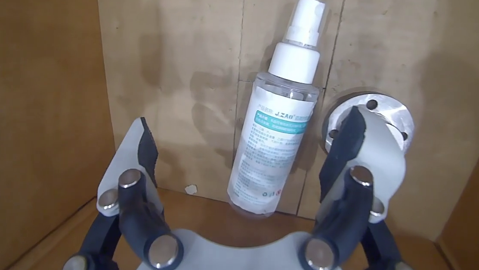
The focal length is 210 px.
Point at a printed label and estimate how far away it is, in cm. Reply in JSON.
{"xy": [275, 134], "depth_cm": 11.5}
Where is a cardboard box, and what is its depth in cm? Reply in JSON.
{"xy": [43, 64], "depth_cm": 12.3}
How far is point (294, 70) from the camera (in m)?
0.11
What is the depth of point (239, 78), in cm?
14.5
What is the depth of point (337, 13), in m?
0.12
